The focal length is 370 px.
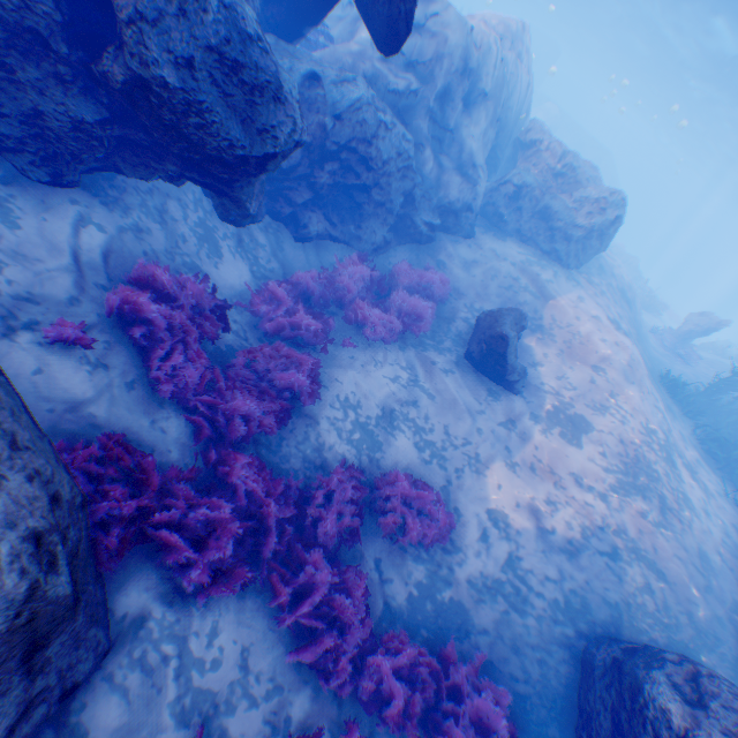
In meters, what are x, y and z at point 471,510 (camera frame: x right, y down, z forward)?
(1.98, 2.75, 7.17)

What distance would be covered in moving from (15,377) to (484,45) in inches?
576

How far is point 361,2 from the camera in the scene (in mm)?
6047

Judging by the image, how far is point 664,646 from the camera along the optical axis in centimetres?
629

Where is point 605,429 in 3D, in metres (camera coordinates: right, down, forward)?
(5.82, 1.49, 9.07)

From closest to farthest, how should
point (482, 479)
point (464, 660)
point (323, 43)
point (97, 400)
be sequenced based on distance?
point (97, 400) → point (464, 660) → point (482, 479) → point (323, 43)

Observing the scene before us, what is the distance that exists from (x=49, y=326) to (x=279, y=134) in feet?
12.5

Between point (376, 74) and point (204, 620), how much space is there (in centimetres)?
1213

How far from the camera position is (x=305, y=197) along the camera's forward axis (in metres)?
9.28

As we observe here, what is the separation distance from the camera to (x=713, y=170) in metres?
46.4

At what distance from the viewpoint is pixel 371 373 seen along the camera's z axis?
8.35 meters

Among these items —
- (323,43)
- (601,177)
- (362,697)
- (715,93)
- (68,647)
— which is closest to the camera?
(68,647)

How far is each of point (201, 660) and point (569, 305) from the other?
1224 centimetres

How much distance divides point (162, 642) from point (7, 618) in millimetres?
2480

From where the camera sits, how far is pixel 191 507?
4.41 m

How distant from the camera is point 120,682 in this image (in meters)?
3.33

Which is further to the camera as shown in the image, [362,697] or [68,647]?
[362,697]

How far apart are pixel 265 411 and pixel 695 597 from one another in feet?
29.0

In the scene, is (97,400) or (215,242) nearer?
(97,400)

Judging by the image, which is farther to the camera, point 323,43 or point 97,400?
point 323,43

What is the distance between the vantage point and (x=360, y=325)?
926 centimetres

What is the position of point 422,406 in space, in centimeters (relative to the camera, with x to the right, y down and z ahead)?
(120, 84, 829)

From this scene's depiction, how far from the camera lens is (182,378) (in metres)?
5.24
